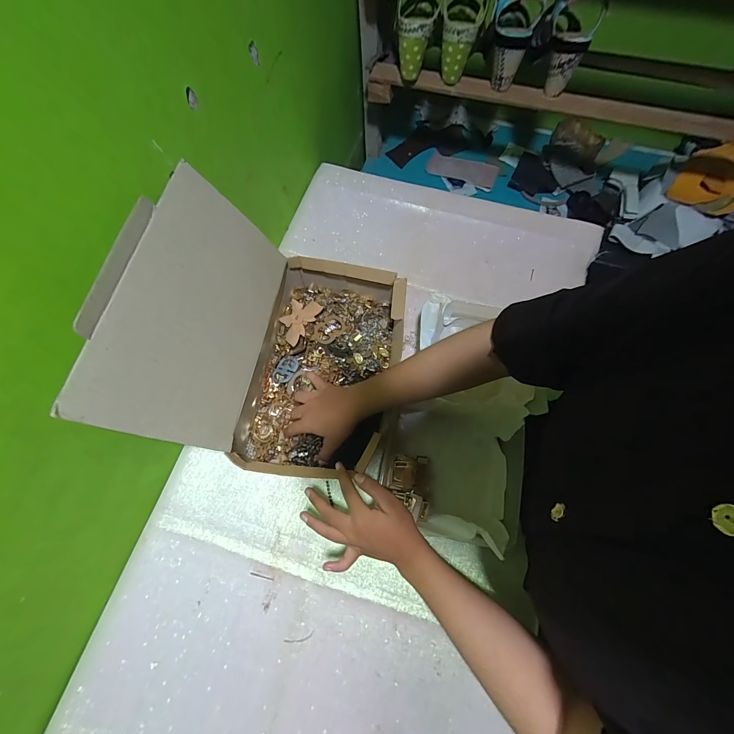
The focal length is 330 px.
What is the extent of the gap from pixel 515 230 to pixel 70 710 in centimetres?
102.6

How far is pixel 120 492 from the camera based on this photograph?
0.453 meters

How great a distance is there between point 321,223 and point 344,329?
0.270 metres

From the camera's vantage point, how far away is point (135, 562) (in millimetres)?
485

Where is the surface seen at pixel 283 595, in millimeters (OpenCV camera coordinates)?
(-122, 334, 480)

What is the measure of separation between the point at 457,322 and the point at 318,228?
1.132 ft

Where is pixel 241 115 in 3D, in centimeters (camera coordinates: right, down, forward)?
(-19.2, -38.5, 50.2)

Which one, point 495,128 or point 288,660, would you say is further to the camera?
point 495,128

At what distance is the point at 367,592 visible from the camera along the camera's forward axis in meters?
0.479

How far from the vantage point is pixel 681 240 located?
747 mm

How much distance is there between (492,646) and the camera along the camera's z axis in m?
0.313

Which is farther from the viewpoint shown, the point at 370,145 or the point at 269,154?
the point at 370,145

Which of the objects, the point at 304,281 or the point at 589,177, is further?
the point at 589,177

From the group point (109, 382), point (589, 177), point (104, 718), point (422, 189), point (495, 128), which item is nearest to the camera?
point (109, 382)

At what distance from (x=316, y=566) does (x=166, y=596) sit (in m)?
0.218

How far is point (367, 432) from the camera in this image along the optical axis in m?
0.507

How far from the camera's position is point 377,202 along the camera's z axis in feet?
2.273

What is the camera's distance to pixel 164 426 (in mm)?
369

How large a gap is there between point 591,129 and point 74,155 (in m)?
1.094

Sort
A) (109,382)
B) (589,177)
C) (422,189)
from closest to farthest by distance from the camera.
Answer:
(109,382)
(422,189)
(589,177)

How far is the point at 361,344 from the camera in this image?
55.2cm

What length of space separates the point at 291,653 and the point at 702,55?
1.270 meters

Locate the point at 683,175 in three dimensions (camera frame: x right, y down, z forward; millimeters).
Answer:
(696, -421, 721)
